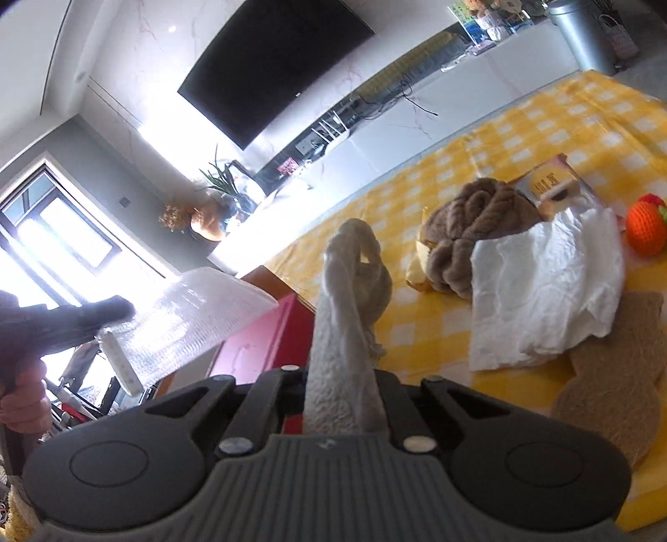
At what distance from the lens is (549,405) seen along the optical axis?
0.510 ft

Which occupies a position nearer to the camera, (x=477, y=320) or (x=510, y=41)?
(x=477, y=320)

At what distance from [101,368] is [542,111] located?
276.7cm

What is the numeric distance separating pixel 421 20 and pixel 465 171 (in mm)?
1471

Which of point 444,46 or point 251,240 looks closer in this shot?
point 444,46

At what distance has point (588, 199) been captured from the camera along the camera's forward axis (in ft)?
0.621

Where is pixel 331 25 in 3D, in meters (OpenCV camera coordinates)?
(0.010, -1.319, 1.210)

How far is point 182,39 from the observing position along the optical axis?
1.414m

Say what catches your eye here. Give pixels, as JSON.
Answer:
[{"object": "white knotted rope", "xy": [346, 317]}, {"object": "yellow rag", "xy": [419, 267]}]

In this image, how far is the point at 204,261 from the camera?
8.931 feet

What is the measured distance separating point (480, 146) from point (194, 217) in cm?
233.9

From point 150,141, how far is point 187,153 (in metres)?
0.394

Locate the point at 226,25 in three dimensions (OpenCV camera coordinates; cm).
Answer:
(-58.3, -146.2, 126.3)

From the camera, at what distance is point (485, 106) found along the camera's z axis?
123.6cm

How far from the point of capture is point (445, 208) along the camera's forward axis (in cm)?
29.9

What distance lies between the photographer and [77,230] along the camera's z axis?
286.0 cm

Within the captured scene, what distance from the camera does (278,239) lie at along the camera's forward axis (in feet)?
7.356

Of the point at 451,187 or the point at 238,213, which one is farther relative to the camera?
the point at 238,213
